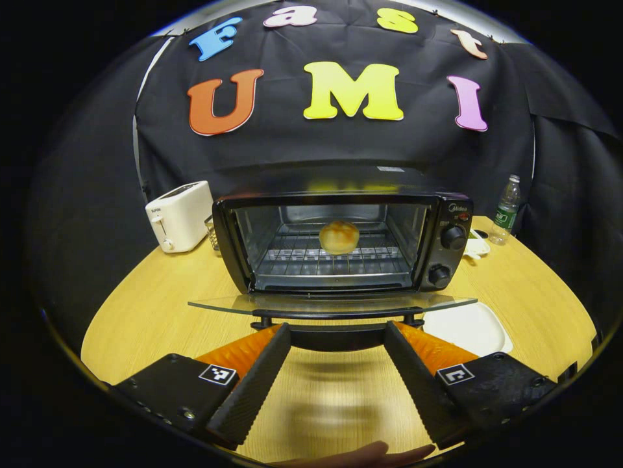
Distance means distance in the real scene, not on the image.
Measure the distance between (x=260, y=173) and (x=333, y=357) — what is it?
640 mm

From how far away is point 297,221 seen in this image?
47.5 cm

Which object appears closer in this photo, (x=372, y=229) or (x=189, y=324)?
(x=189, y=324)

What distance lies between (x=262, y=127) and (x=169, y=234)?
0.470 meters

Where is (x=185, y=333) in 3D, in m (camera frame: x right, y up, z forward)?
(-0.213, -0.179, 0.255)

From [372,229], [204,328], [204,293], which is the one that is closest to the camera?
[204,328]

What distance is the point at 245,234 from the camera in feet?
0.934

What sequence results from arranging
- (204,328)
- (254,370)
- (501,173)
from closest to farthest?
(254,370), (204,328), (501,173)

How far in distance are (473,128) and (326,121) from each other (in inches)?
21.92

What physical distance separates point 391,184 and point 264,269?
0.238 metres

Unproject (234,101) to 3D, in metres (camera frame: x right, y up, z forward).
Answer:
(-0.294, 0.527, 0.551)

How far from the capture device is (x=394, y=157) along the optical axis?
0.611m

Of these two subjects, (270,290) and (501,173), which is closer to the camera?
(270,290)

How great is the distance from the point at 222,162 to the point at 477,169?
958 mm

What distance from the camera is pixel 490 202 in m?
0.625

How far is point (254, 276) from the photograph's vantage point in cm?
31.0

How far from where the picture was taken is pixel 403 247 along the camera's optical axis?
31.8 centimetres

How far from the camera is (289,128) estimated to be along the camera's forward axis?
598 millimetres

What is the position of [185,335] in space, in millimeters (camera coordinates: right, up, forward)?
(-213, -180, 252)

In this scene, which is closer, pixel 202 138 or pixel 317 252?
pixel 317 252

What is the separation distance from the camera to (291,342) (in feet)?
0.450

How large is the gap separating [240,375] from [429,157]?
787mm

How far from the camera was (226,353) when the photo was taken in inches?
3.74
